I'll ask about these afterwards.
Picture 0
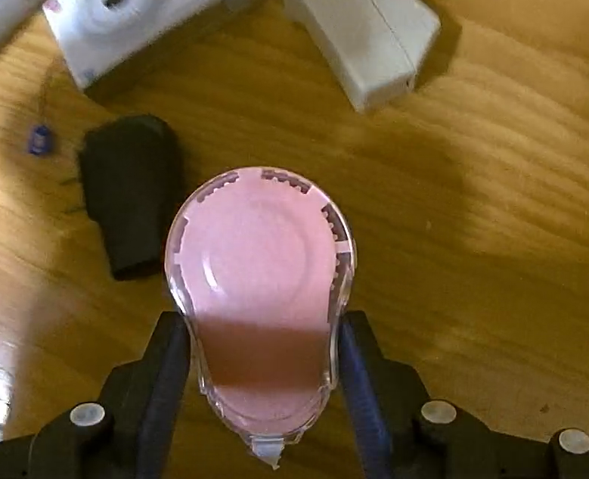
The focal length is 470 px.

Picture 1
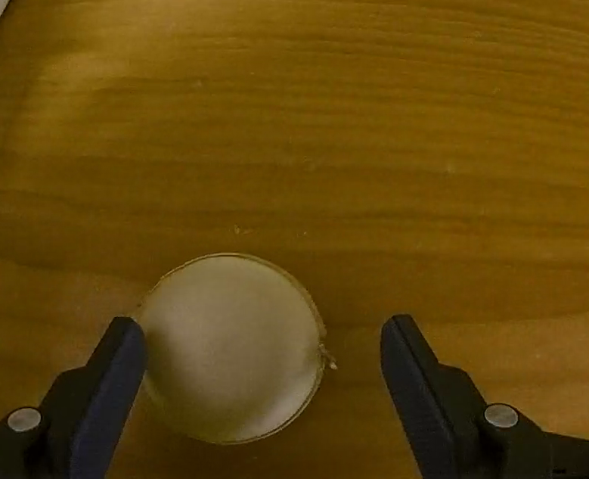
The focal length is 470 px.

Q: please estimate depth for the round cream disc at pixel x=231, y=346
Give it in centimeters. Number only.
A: 12.0
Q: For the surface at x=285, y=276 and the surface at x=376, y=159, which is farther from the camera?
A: surface at x=376, y=159
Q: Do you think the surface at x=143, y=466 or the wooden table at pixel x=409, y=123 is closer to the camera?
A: surface at x=143, y=466
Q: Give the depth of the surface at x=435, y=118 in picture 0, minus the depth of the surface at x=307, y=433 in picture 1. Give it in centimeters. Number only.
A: 4.2
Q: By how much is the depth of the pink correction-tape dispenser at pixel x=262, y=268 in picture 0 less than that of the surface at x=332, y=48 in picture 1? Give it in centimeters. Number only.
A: 5.8
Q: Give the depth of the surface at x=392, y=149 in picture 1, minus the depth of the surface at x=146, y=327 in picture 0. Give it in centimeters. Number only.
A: -2.3
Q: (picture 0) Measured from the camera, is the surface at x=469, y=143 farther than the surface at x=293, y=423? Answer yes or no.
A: Yes.
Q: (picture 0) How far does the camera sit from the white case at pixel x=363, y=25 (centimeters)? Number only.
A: 15.3
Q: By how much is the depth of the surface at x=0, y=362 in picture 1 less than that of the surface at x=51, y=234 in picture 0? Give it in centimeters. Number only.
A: 4.9
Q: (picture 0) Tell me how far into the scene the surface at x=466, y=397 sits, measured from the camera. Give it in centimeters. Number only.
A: 16.1
